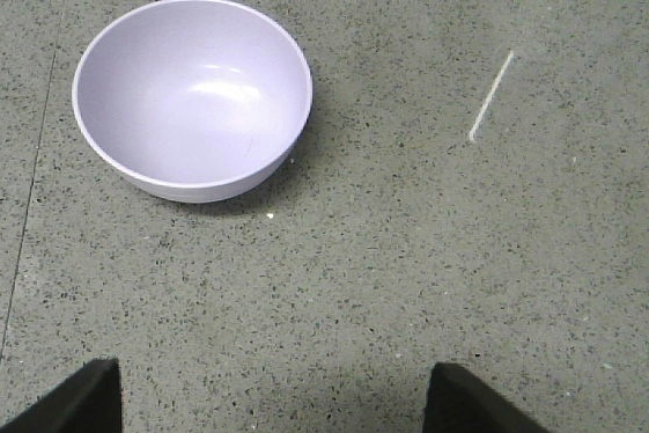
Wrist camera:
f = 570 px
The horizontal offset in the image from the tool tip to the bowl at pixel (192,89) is 5.2 cm to the left.
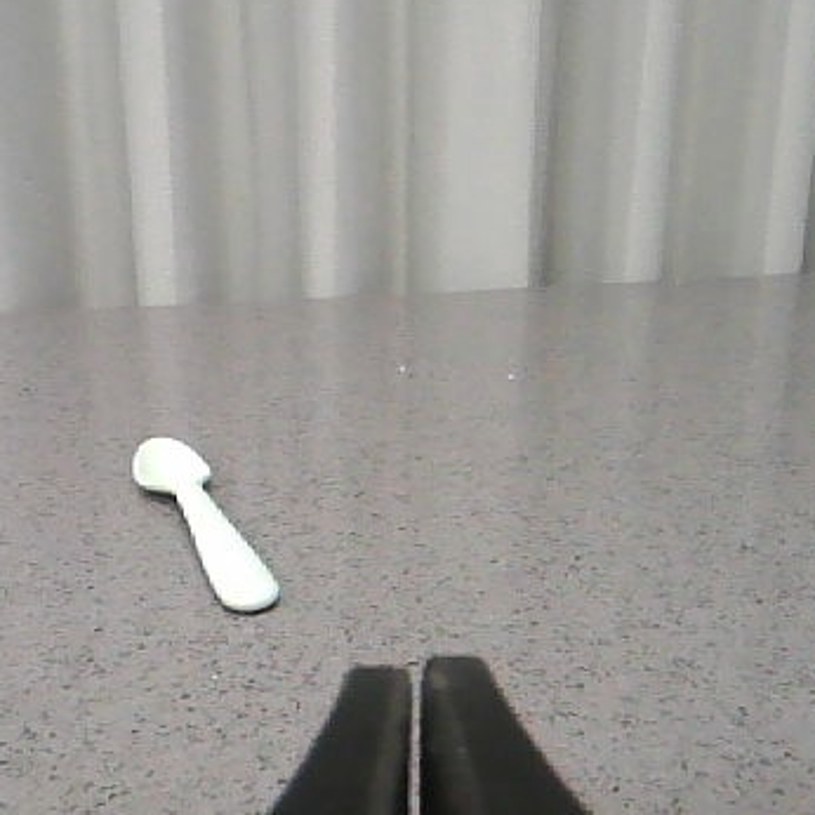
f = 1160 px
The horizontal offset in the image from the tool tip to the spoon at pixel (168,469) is 9.8 cm to the left.
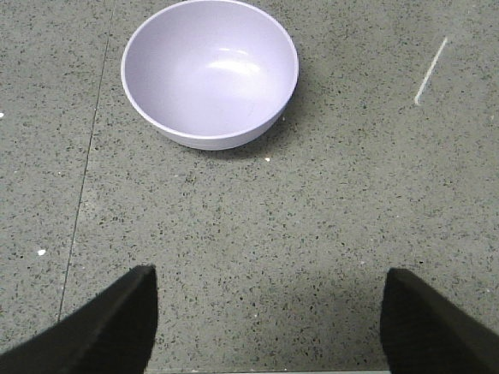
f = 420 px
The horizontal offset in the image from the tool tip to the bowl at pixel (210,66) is 5.2 cm to the left.
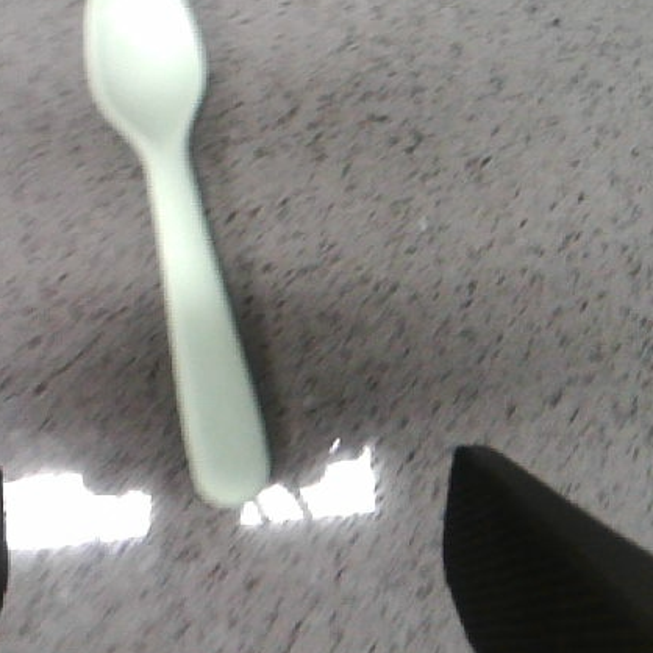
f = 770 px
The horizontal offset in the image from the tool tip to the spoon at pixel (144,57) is 2.1 cm to the left.
